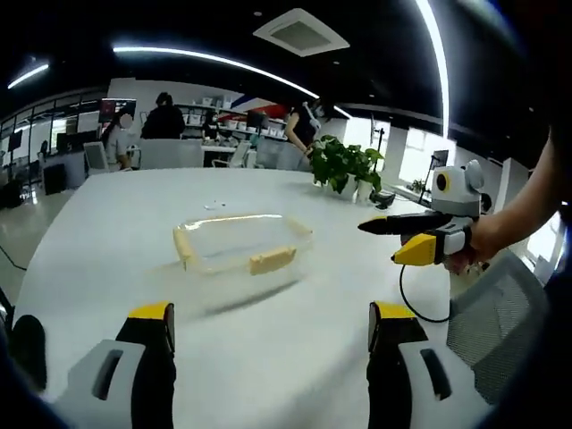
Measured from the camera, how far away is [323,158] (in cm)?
79.9

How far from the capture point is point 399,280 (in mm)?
306

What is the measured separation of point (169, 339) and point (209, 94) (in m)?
6.043

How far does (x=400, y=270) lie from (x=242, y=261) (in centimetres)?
35.2

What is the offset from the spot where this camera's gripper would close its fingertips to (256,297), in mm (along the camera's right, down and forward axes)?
(-28, 54, 106)

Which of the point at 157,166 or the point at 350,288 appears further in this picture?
the point at 157,166

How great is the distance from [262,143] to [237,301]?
2436 millimetres

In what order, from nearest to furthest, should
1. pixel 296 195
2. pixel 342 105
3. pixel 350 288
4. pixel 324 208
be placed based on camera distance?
pixel 350 288 < pixel 324 208 < pixel 296 195 < pixel 342 105

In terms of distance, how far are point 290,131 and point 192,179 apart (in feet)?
3.829

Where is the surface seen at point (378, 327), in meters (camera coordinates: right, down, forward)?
(0.049, 0.055, 0.073)

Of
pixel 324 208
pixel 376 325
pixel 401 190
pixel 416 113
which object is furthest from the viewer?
pixel 416 113

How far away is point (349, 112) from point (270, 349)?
685.5 cm

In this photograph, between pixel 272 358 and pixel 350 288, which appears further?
pixel 350 288

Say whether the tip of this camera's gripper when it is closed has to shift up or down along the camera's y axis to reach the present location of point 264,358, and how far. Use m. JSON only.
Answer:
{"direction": "down", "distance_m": 0.090}

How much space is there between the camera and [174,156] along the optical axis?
1134mm

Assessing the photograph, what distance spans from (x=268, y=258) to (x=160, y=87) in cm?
576.3

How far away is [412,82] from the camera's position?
241.0 centimetres

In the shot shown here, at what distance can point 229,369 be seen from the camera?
129 mm

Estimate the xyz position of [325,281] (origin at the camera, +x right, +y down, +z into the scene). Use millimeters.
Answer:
(73, 103, 286)

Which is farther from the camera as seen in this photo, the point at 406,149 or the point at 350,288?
the point at 406,149

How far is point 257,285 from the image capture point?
0.827 ft

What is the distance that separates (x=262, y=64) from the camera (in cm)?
335.2

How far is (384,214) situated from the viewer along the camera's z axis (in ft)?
2.522

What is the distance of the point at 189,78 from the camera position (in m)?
3.744

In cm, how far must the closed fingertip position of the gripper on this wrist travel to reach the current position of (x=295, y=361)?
10.0

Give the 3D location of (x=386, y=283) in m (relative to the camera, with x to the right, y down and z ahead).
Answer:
(0.197, 0.124, 0.296)

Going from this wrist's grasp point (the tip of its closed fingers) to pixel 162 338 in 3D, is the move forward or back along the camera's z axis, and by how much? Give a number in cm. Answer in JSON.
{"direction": "back", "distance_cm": 6.4}
